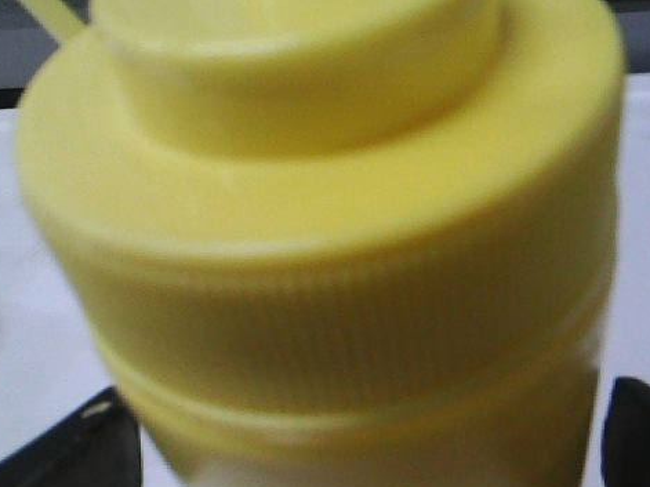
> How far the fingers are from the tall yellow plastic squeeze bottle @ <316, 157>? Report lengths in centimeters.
Estimated at 7 cm.
